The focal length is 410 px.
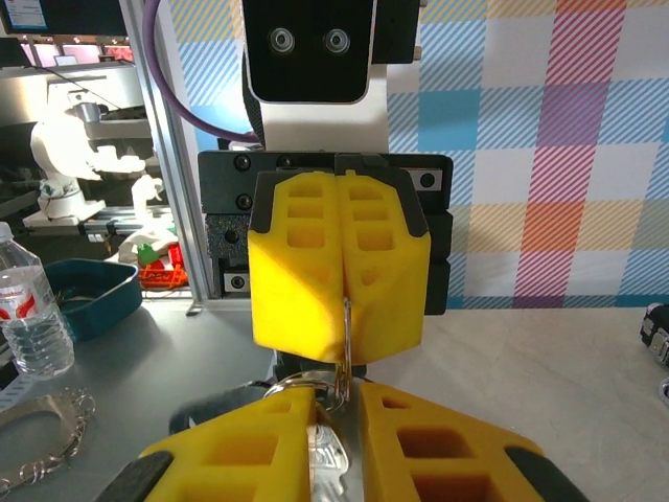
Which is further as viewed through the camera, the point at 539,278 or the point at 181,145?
the point at 539,278

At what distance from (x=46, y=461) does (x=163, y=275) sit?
0.42 m

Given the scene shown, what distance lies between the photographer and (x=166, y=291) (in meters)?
0.80

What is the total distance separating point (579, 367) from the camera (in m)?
0.54

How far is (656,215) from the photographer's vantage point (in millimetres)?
643

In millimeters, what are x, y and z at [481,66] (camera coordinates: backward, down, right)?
(-572, -261, 213)

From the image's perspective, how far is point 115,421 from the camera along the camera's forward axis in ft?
1.66

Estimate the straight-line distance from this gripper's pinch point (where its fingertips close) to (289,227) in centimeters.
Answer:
4.7

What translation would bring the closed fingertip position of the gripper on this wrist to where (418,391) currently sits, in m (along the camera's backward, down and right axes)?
(-0.431, 0.143, 0.112)

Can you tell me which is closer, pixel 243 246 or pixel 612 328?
pixel 243 246

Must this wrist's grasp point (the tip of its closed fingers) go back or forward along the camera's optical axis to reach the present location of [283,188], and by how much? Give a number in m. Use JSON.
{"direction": "forward", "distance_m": 0.034}

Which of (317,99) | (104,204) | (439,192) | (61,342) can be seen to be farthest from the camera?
(104,204)

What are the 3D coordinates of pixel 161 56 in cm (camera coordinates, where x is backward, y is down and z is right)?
(-60.5, -29.0, -24.9)

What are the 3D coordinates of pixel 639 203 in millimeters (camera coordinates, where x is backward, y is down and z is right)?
(-637, -77, 485)

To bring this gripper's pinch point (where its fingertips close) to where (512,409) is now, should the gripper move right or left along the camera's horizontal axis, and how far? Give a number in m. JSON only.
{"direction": "right", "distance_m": 0.217}

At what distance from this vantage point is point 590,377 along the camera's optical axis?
1.720 feet

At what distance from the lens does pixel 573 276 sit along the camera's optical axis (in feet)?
2.30

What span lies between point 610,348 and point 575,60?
40.2 centimetres

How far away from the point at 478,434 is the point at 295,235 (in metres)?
0.07

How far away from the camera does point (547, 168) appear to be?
0.63 m

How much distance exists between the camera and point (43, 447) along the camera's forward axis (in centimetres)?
47.7

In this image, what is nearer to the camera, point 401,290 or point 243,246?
point 401,290

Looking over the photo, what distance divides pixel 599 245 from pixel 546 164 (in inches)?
6.91

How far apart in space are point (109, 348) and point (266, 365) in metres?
0.26

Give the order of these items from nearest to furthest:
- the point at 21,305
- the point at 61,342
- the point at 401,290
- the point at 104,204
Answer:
the point at 401,290 → the point at 21,305 → the point at 61,342 → the point at 104,204

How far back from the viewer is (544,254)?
688mm

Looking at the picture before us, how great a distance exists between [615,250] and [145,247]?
0.89m
